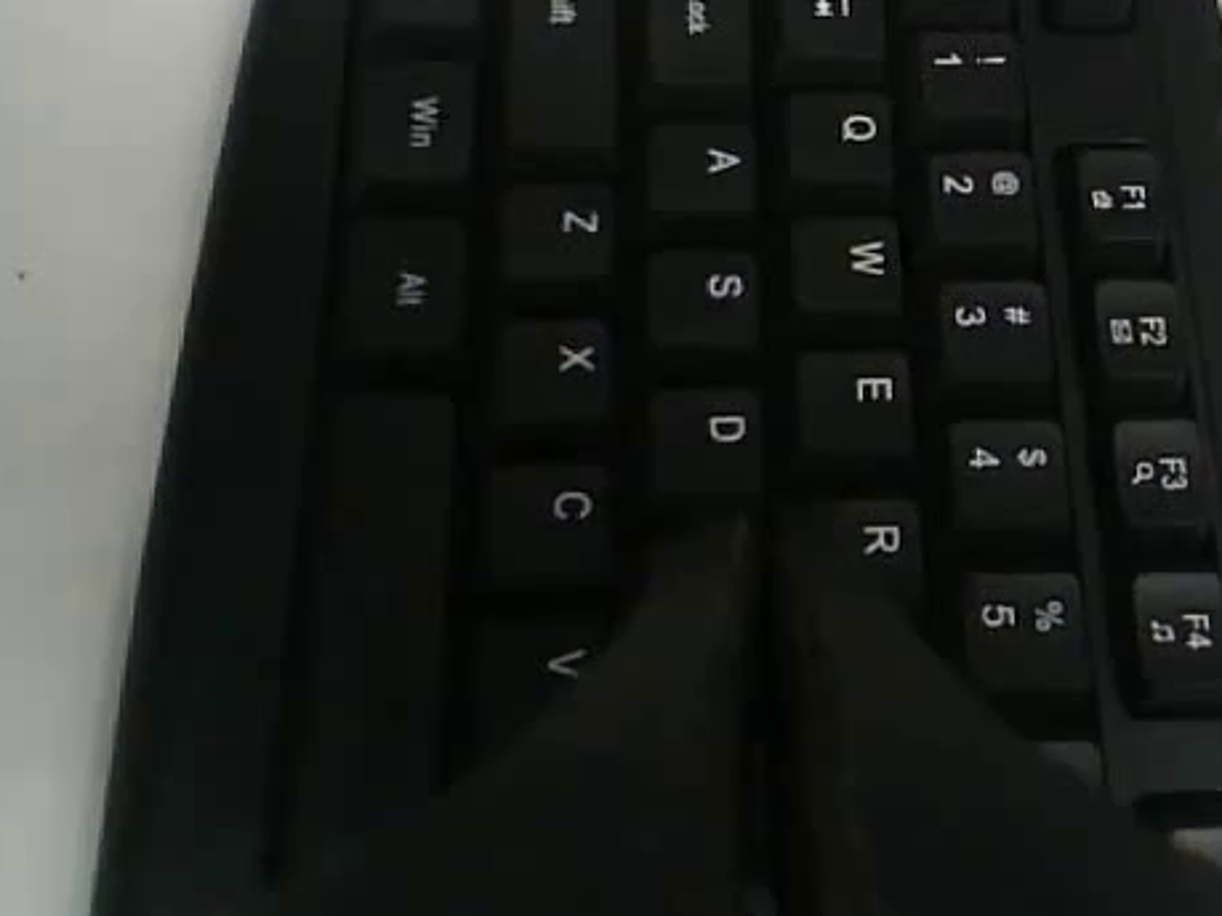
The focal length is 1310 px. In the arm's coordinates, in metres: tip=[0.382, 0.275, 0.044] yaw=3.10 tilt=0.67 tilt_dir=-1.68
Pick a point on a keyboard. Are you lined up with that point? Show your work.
Keyboard: at (725, 161)
Going straight down, the gripper lands at: (740, 684)
Gap right in the image ~ -0.003 m
Gap up in the image ~ 0.066 m
Image right, in the arm's axes = (cos(yaw), sin(yaw)) = (cos(3.10), sin(3.10)) = (-0.999, 0.042)
Image up, in the arm's axes = (-sin(yaw), cos(yaw)) = (-0.042, -0.999)
Move = gap right * image right + gap up * image up = -0.003 * (-0.999, 0.042) + 0.066 * (-0.042, -0.999) = (0.000, -0.066) m
New position = tip + move = (0.382, 0.275) + (0.000, -0.066) = (0.382, 0.209) m
Length of the move = sqrt(0.000**2 + (-0.066)**2) = 0.066 m
Lined up (within 0.02 m)? 0.066 >= 0.02, so no
